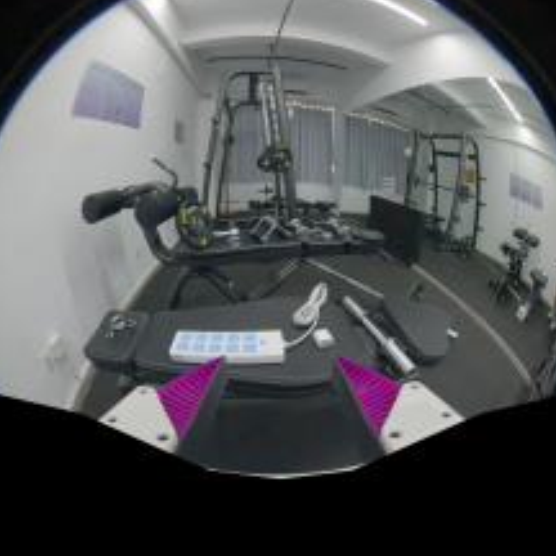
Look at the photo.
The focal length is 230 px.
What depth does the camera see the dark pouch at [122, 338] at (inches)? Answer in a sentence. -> Seen from the camera, the dark pouch at [122, 338] lies at a depth of 22.4 inches.
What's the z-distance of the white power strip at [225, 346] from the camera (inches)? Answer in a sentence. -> The white power strip at [225, 346] is at a depth of 21.7 inches.
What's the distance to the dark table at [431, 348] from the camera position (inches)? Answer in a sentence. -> The distance from the camera to the dark table at [431, 348] is 22.2 inches.
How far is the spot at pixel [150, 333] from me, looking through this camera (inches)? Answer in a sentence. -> The camera sees the spot at pixel [150, 333] at a depth of 24.0 inches.
